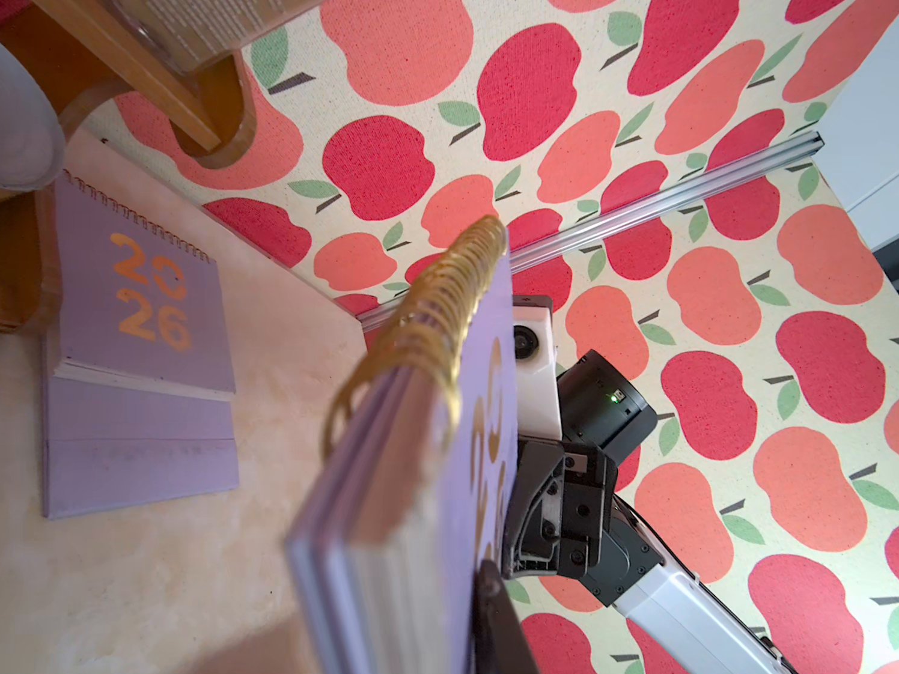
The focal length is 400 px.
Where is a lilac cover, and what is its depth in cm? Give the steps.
Location: (135, 446)
Opposite edges: (45, 447), (236, 448)
Size in the image = √((236 - 45)² + (448 - 447)²) = 191 px
True size ≈ 14.3 cm
Depth = focal length · true size / size in the image = 400 · 14.3 / 191 = 29.9 cm
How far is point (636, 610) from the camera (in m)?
0.265
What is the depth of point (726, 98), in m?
0.632
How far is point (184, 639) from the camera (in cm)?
26.9
